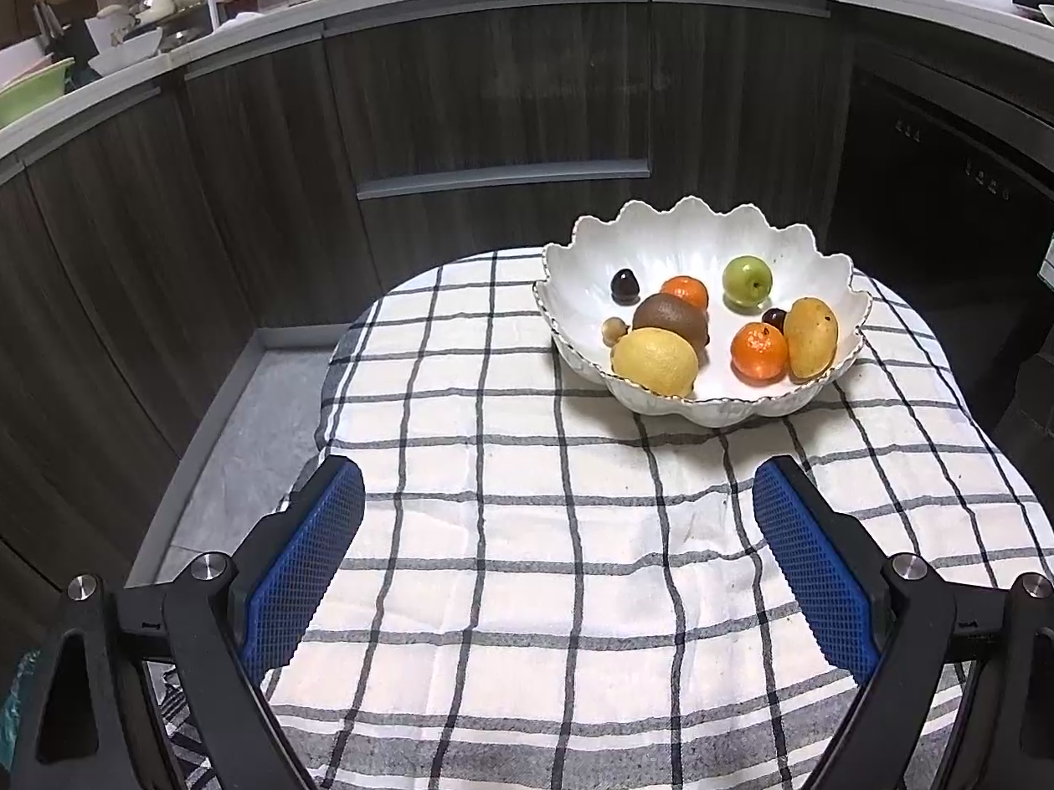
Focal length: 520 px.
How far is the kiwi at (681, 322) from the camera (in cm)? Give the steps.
Real size ≈ 5.9 cm
Edge pixels: (638, 306), (707, 332)
Size in the image = √((707 − 638)² + (332 − 306)²) = 74 px
Depth = focal length × real size / size in the image = 520 × 5.9 / 74 = 41.5 cm
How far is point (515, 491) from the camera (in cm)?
33.9
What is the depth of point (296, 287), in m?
1.101
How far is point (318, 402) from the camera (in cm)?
107.3
